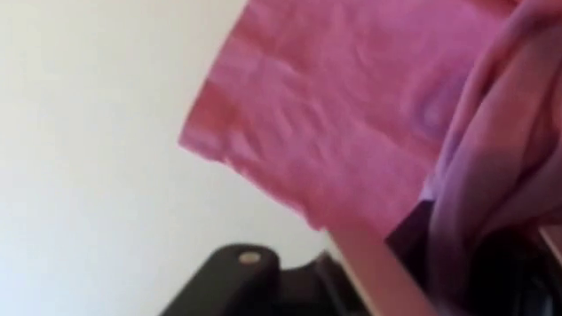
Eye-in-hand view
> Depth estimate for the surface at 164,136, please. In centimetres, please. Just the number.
32.4
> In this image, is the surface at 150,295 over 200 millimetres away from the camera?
Yes
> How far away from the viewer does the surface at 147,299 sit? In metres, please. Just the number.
0.415
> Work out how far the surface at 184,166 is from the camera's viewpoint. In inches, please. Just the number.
13.1
